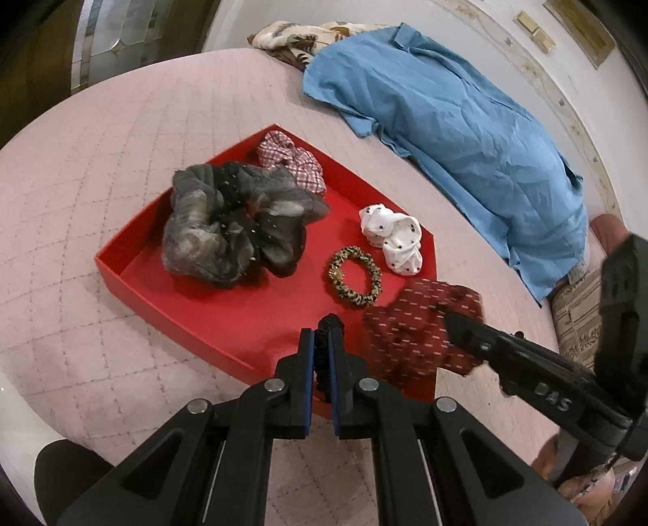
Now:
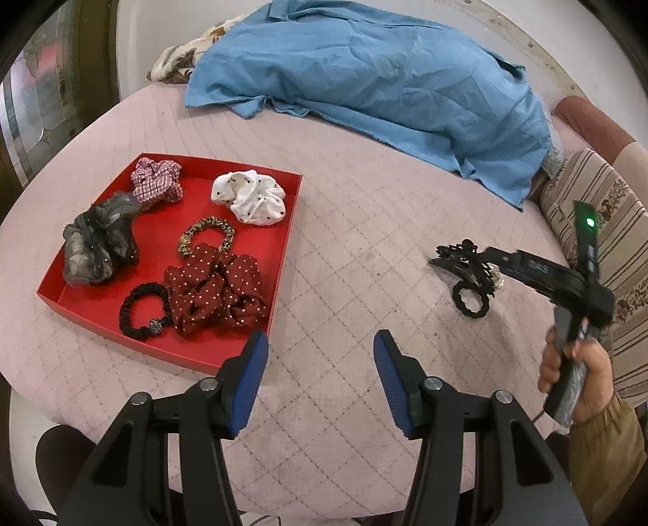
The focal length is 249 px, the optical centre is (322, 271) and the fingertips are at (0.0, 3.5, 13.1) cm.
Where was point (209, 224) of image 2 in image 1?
[352, 255]
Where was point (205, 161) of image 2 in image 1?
[346, 173]
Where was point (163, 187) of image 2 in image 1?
[315, 186]
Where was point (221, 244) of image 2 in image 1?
[370, 286]
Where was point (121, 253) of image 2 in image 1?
[276, 257]
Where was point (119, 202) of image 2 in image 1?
[287, 184]
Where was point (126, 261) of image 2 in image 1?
[271, 267]
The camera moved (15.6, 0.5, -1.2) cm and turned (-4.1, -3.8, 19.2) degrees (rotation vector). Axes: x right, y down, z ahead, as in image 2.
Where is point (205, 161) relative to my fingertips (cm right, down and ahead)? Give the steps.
Same point in image 1: (346, 173)
Lens distortion: too large to triangulate
Depth by eye ≈ 26.8 cm
Right of the camera ≈ -14.8 cm
Down from the camera ≈ -13.8 cm
From the fingertips = (right, down, depth) - fingertips = (-14.8, -13.8, 26.8) - (0.0, 3.5, 13.1) = (-14.8, -17.3, 13.7) cm
Would closing now pinch that exact spot? no
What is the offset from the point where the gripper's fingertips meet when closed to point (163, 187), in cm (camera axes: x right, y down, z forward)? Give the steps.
Same point in image 1: (315, 186)
Lens distortion: too large to triangulate
Depth by eye ≈ 22.2 cm
Right of the camera ≈ -17.4 cm
Down from the camera ≈ -9.1 cm
From the fingertips = (right, down, depth) - fingertips = (-17.4, -9.1, 22.2) - (0.0, 3.5, 13.1) = (-17.4, -12.6, 9.1) cm
Would closing now pinch that exact spot? no
